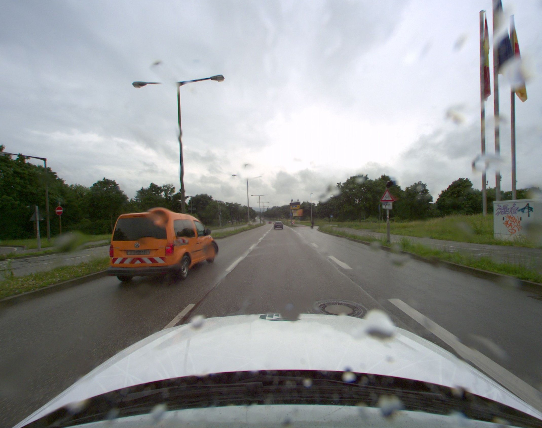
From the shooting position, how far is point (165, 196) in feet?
196

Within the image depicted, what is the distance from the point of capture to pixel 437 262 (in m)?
8.28

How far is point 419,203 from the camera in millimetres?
66632

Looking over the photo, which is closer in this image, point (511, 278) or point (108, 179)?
point (511, 278)

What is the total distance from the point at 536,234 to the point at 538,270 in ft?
25.2

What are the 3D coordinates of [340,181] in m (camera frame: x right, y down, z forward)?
(17.64, -8.10, 62.37)

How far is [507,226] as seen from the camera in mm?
12102

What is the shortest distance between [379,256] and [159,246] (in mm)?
7992

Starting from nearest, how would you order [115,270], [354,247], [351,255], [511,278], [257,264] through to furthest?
[115,270]
[511,278]
[257,264]
[351,255]
[354,247]

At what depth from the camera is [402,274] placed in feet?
21.7

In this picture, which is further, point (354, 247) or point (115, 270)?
point (354, 247)

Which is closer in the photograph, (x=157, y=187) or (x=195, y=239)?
(x=195, y=239)

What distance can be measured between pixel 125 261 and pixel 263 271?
12.1ft

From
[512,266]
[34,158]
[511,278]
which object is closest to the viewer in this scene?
[511,278]

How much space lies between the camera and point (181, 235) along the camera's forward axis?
6463 millimetres

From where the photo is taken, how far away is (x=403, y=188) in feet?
211

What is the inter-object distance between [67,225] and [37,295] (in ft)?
203

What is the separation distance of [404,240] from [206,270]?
370 inches

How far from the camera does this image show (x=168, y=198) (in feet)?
199

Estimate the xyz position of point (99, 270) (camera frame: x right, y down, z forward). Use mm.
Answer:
(-3398, 1121, 4932)

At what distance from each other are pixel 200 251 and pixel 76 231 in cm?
5550

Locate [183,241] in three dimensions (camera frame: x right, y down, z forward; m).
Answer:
(-2.31, 0.72, 6.54)

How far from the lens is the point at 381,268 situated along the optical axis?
7508 millimetres
